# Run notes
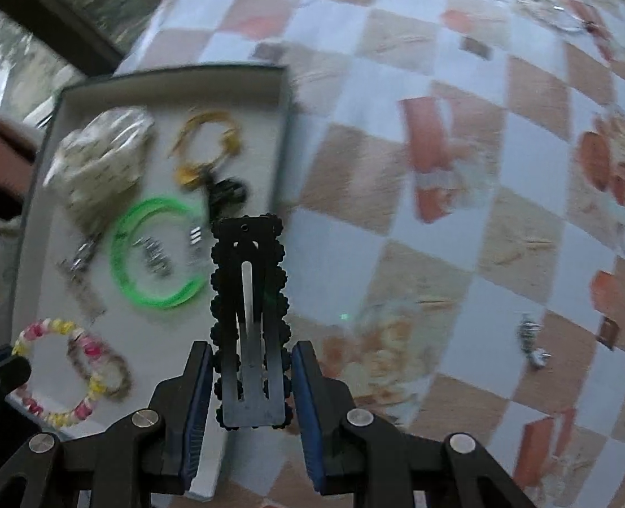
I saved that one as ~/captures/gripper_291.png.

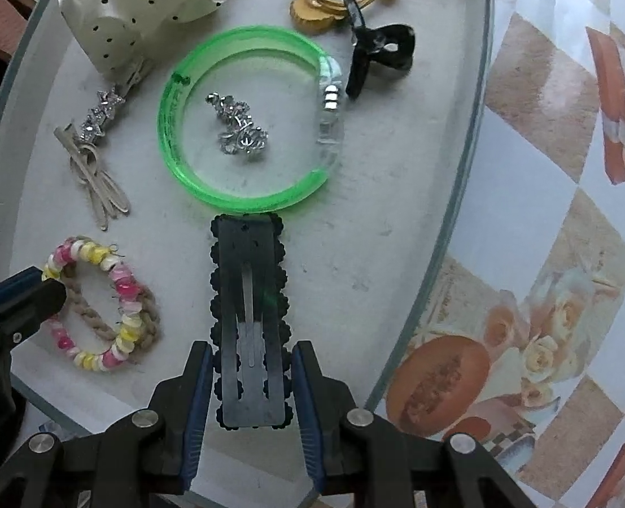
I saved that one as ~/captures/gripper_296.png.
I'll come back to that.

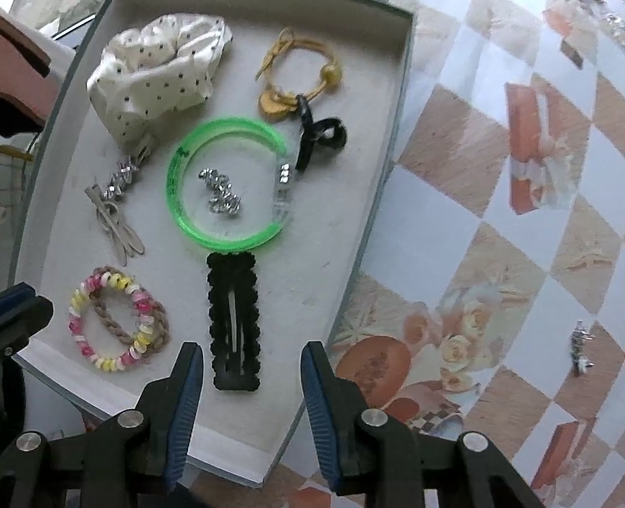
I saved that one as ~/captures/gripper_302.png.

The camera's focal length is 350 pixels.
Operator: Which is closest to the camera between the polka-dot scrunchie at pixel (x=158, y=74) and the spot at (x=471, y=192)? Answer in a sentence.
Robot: That would be the polka-dot scrunchie at pixel (x=158, y=74).
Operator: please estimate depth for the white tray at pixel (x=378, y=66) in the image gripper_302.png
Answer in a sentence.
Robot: The camera is 19.6 centimeters from the white tray at pixel (x=378, y=66) in the image gripper_302.png.
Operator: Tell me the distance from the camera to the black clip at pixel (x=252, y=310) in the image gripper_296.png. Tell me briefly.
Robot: Somewhere near 12.1 centimeters.
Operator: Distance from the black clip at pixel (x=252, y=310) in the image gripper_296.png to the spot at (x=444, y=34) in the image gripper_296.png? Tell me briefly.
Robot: Roughly 14.5 centimeters.
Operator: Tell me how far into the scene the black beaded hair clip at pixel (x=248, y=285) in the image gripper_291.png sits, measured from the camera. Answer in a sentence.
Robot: It's about 12.4 centimeters away.
